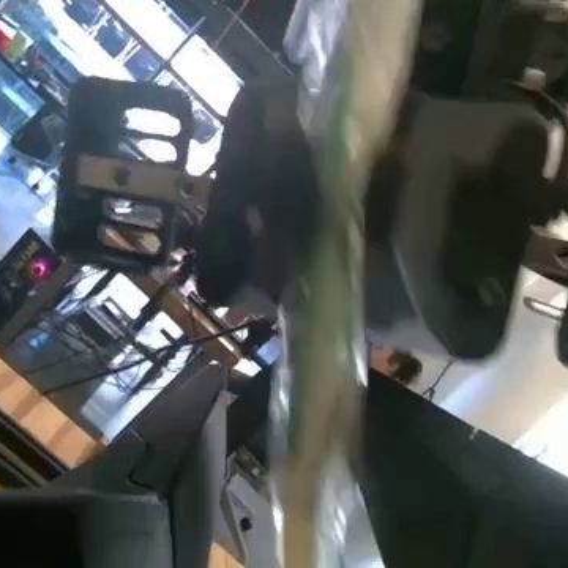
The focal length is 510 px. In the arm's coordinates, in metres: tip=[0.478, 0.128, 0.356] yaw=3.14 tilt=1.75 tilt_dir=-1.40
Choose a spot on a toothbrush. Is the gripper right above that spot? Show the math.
Toothbrush: pixel (291, 458)
Where the gripper would land: (294, 377)
Error right in the picture ≈ 0.004 m
Error up in the picture ≈ -0.020 m
Picture right, in the arm's axes = (cos(yaw), sin(yaw)) = (cos(3.14), sin(3.14)) = (-1.000, 0.002)
Picture up, in the arm's axes = (-sin(yaw), cos(yaw)) = (-0.002, -1.000)
Move = error right × picture right + error up × picture up = 0.004 × (-1.000, 0.002) + (-0.020) × (-0.002, -1.000) = (-0.004, 0.020) m
Target = tip + move = (0.478, 0.128) + (-0.004, 0.020) = (0.474, 0.148) m
Length of the move = √((-0.004)² + 0.020²) = 0.02040 m
Lined up (within 0.02 m)? 0.02040 ≥ 0.02, so no
